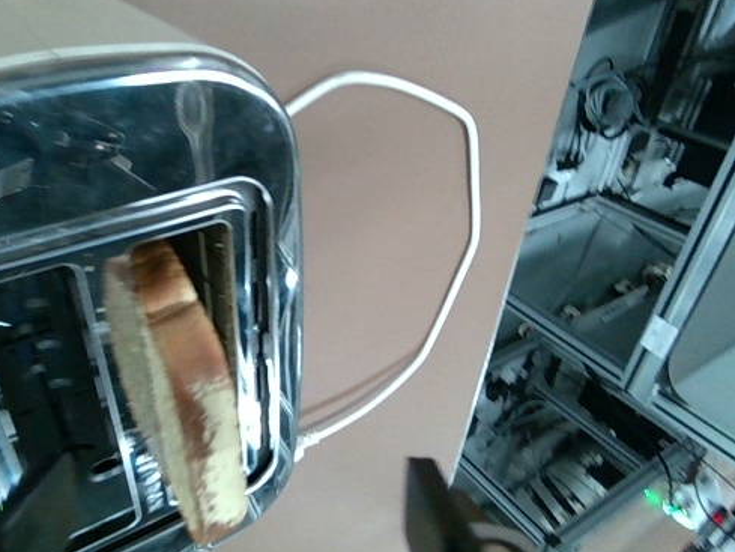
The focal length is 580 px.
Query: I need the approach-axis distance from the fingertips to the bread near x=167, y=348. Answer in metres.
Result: 0.021 m
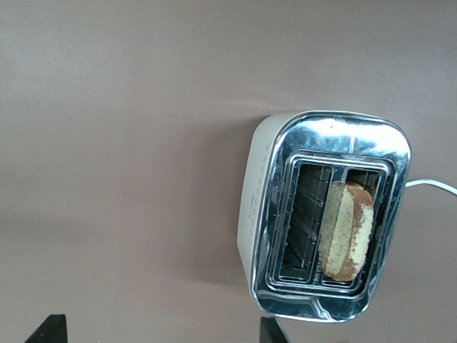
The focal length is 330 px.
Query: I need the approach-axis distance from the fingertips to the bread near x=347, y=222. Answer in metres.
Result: 0.173 m
